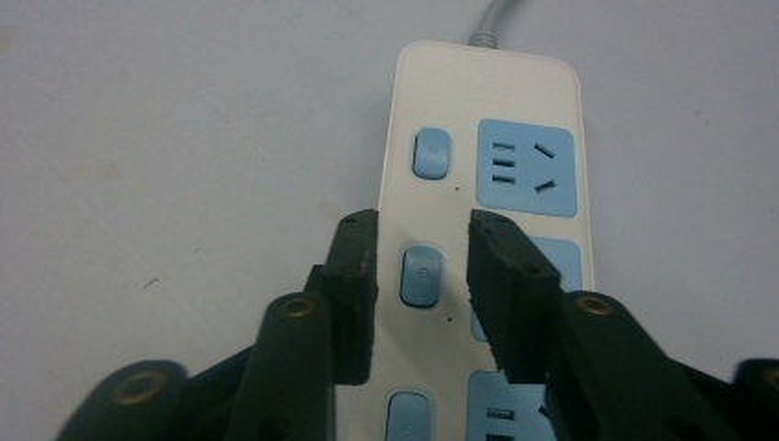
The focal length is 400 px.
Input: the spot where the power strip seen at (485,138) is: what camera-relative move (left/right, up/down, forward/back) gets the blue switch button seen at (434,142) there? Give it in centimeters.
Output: right: 1.8cm, up: 0.2cm, forward: 0.3cm
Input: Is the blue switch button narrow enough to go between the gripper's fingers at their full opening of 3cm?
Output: yep
